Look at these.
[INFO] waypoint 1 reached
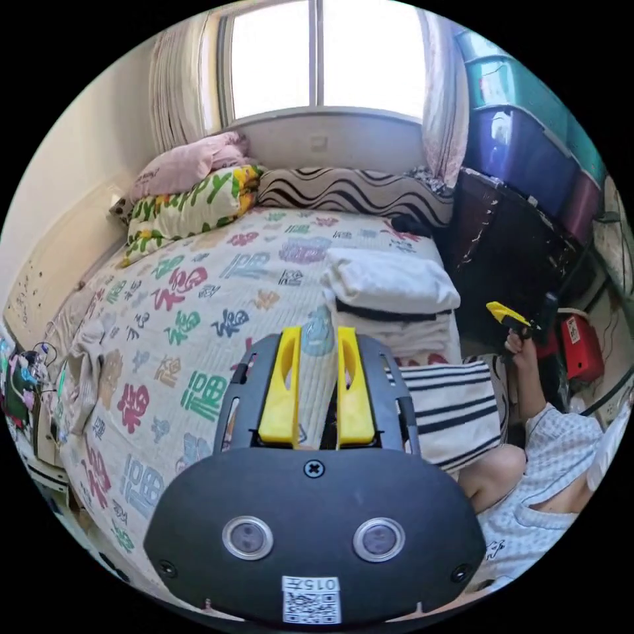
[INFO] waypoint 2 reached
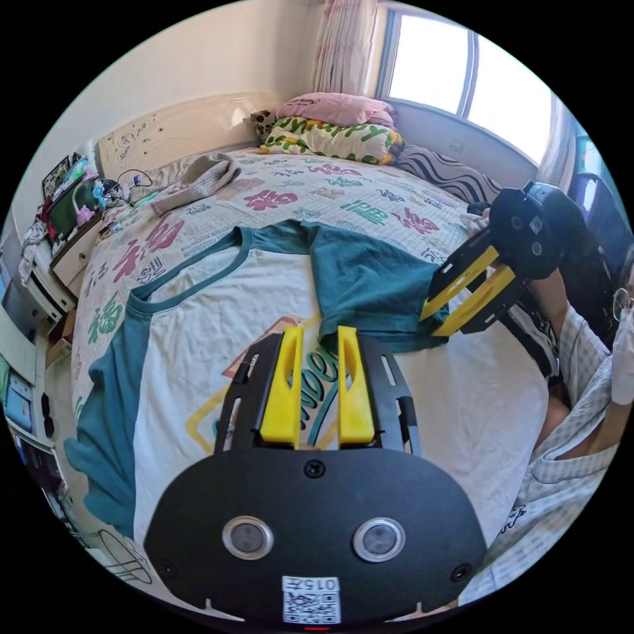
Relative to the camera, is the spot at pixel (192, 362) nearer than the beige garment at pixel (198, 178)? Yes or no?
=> yes
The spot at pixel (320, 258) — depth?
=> 26.7cm
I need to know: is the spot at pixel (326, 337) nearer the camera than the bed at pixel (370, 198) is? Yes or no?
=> yes
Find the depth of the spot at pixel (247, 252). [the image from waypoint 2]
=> 27.8cm
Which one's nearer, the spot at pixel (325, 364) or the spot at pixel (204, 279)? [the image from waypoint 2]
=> the spot at pixel (325, 364)
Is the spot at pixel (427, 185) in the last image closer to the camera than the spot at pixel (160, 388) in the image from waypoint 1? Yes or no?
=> no
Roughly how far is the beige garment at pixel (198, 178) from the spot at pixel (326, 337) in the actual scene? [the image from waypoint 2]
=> 62.9cm
